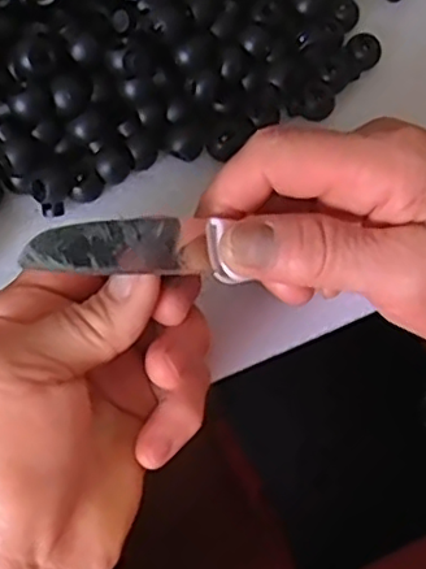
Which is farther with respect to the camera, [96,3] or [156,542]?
[156,542]

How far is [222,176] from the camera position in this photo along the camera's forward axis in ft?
0.806

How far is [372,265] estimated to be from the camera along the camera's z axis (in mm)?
230

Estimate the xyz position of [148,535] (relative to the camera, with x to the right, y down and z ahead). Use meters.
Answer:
(-0.067, 0.263, 0.756)

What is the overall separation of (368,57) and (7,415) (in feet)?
0.816

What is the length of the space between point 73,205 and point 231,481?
1.601ft

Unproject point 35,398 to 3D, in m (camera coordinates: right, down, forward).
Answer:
(-0.052, 0.033, 0.214)

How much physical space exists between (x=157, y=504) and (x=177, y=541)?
42 millimetres

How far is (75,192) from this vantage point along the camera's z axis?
0.320 metres

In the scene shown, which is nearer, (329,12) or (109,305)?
(109,305)

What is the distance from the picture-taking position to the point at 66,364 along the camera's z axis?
0.742ft

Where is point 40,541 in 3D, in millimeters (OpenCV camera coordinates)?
(-50, 75, 213)

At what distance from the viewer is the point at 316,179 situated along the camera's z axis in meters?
0.237

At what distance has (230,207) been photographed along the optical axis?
0.247 metres

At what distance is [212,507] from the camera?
29.45 inches

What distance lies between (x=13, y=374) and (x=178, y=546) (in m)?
0.591

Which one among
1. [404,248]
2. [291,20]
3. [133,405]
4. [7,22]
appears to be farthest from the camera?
[291,20]

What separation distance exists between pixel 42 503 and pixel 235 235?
0.100 meters

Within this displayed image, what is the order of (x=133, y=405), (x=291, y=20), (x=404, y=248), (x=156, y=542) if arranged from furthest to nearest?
1. (x=156, y=542)
2. (x=291, y=20)
3. (x=133, y=405)
4. (x=404, y=248)

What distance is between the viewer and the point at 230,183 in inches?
9.58

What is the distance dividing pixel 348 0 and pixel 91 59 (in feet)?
0.461

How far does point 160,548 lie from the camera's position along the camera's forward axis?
75.4 cm

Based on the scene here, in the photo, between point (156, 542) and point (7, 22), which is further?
point (156, 542)
